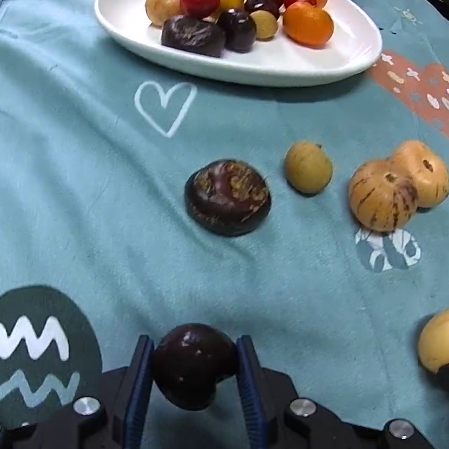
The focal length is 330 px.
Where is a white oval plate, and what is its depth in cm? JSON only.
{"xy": [247, 70], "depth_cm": 17.5}
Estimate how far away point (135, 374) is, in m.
0.095
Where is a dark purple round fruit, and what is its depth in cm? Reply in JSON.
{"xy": [193, 374], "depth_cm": 10.7}
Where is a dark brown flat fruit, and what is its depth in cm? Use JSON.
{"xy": [228, 198], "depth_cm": 15.6}
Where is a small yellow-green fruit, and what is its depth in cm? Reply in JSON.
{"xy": [307, 167], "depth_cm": 16.6}
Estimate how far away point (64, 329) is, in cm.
14.6
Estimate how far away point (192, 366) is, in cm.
10.7
